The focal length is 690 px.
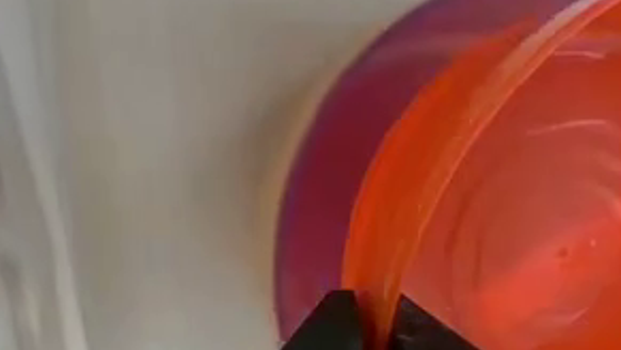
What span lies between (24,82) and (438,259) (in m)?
0.226

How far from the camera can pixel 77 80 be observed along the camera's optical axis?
6.54 inches

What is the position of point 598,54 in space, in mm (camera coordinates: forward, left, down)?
(133, -55, -23)

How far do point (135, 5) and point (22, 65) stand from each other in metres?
0.154

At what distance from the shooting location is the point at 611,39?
0.131m

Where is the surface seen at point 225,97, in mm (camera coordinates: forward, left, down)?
(178, 22, -19)

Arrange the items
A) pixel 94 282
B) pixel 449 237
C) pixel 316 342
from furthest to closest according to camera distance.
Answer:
1. pixel 94 282
2. pixel 449 237
3. pixel 316 342

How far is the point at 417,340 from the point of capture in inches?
3.39

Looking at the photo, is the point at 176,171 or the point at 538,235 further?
the point at 176,171

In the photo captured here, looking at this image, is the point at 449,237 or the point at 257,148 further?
the point at 257,148

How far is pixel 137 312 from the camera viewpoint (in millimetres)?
177

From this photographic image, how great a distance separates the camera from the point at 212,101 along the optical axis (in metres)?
0.177

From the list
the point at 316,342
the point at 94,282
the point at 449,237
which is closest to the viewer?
the point at 316,342

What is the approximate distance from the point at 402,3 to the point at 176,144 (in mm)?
71

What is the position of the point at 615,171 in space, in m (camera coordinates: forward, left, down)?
(0.145, -0.064, -0.001)

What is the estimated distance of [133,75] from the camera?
170mm

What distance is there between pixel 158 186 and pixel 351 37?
0.208ft

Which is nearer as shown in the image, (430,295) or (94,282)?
(430,295)

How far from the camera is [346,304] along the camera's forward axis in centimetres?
9.8

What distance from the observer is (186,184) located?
0.177 metres

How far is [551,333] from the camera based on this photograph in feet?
0.492

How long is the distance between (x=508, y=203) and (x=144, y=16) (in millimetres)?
95
